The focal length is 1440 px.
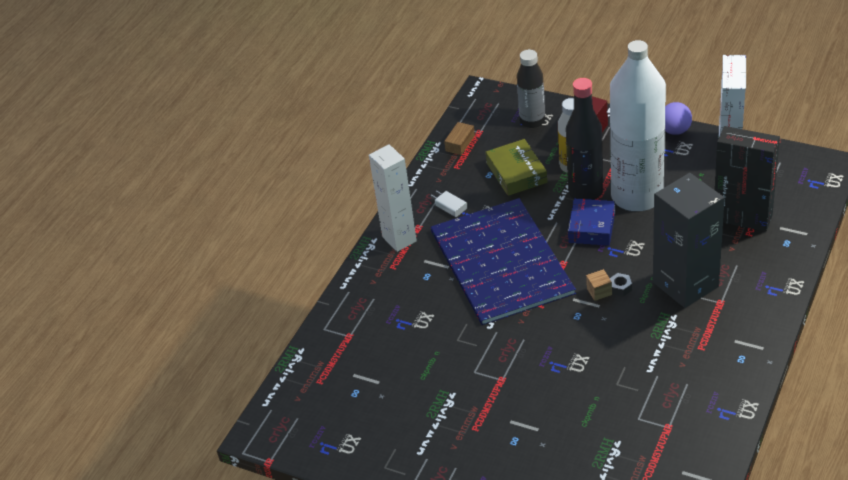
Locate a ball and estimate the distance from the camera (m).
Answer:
(677, 118), 2.506 m

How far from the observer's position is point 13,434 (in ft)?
10.561

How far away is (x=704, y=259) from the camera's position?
86.77 inches

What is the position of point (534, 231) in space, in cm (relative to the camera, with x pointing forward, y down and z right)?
(239.1, -1.4, 18.4)

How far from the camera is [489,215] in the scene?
2430mm

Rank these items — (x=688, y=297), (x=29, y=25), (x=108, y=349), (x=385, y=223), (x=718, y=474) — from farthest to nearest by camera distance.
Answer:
(x=29, y=25) → (x=108, y=349) → (x=385, y=223) → (x=688, y=297) → (x=718, y=474)

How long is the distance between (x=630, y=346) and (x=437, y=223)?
1.393ft

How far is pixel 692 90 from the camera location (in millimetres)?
3841

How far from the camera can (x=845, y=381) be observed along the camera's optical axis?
3090 mm

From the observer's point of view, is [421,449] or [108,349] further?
[108,349]

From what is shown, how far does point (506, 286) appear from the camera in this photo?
2.308 meters

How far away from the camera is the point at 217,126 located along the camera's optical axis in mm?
3935

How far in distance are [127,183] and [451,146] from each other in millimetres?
1493

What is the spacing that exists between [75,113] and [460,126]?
1.799 metres

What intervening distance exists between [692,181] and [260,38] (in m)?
2.277

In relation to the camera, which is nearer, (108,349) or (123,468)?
(123,468)

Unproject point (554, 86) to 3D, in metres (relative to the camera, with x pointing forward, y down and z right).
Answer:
(3.912, -0.418, 0.355)

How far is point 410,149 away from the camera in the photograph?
378.4 cm
